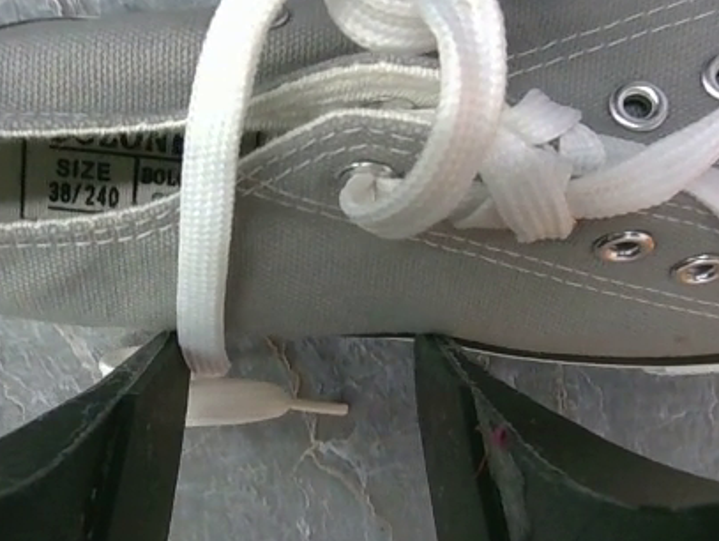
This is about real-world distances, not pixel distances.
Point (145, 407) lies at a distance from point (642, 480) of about 73 millimetres.
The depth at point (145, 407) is 110 millimetres.
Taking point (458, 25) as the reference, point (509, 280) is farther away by 39 millimetres.
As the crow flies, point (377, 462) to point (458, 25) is 126 millimetres.
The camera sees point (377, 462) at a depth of 184 millimetres.
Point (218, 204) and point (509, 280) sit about 55 millimetres from each other.
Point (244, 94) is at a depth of 97 millimetres.
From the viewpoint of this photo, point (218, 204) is 104 millimetres away.
